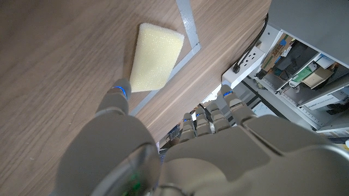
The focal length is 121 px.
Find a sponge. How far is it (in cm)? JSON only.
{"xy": [155, 65], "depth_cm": 19.0}
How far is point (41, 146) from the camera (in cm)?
18.7
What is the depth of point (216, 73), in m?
0.39
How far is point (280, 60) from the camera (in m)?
1.32
